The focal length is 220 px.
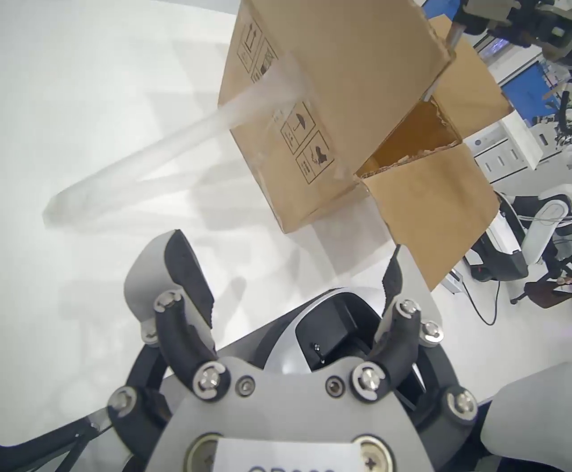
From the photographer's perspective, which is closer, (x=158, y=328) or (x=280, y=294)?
(x=158, y=328)

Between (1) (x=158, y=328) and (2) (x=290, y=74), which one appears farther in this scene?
(2) (x=290, y=74)

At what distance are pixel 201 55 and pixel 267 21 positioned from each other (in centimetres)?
25.0

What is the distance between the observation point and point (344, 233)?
395 mm

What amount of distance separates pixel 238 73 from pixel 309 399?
1.074ft

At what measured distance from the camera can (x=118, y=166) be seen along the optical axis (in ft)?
0.837

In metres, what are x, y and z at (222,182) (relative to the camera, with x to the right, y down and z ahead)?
(-0.100, -0.080, 0.312)

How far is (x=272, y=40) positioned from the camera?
0.634 feet

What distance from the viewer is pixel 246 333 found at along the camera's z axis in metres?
0.267

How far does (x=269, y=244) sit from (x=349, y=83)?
0.217m

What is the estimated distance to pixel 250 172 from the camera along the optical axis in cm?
33.5

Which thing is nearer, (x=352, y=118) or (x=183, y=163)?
(x=352, y=118)

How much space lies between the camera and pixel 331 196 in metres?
0.221

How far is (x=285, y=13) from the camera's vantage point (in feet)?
0.555

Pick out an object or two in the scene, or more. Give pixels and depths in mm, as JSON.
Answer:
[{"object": "translucent strip", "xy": [156, 152], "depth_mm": 279}, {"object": "white tabletop", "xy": [90, 81], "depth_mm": 265}]

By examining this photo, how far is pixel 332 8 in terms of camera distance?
14.0 centimetres

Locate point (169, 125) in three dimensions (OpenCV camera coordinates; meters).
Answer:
(-0.176, -0.161, 0.300)

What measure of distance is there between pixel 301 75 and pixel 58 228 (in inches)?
11.34
